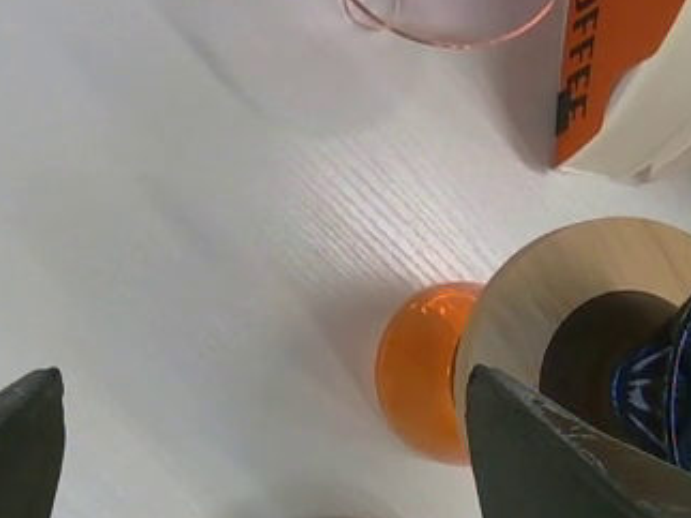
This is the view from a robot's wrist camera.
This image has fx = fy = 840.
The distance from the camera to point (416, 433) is 15.7 in.
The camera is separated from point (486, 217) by 17.3 in.
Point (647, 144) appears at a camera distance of 16.7 in.
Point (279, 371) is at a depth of 15.7 in.
